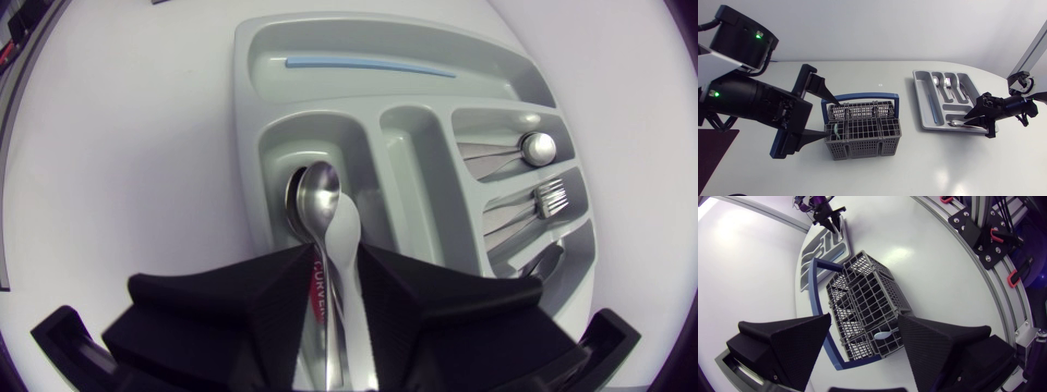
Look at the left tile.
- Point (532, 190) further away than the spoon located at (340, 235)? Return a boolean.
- true
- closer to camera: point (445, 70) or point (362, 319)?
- point (362, 319)
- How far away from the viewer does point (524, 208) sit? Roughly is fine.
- approximately 8 inches
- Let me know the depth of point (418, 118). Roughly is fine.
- approximately 6 inches
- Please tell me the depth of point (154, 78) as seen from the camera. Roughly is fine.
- approximately 6 inches
